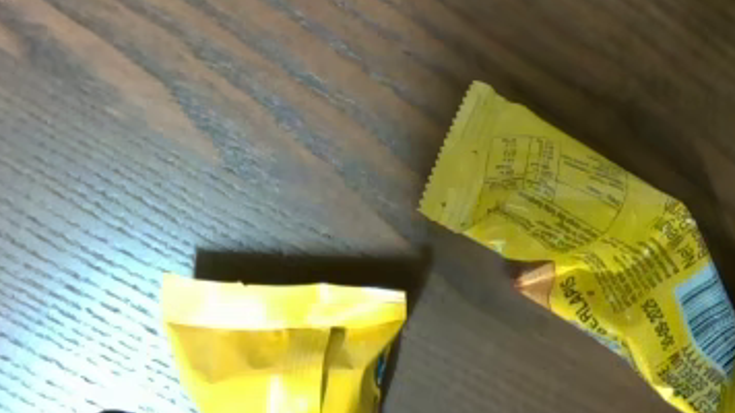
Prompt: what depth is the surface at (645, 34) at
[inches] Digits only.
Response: 7.3

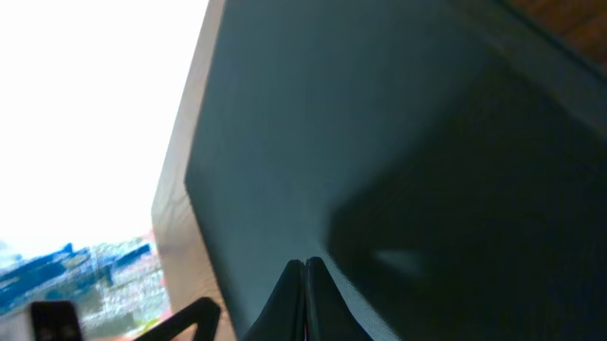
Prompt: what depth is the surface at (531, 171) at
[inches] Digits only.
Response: 4.7

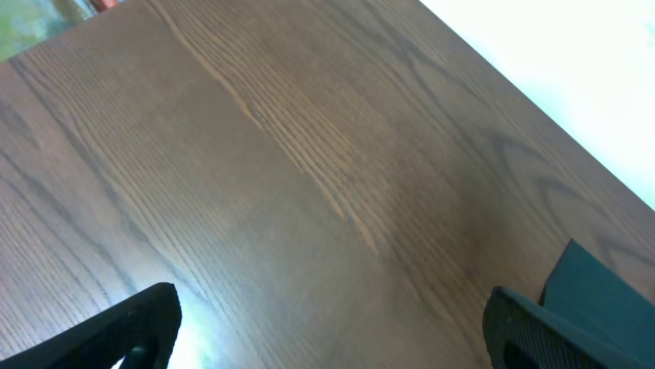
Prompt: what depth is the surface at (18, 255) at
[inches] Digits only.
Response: 14.4

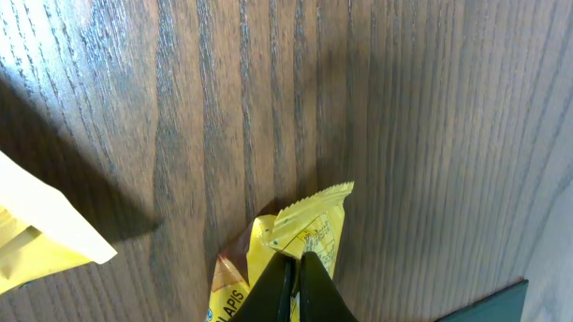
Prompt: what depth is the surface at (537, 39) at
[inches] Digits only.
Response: 5.7

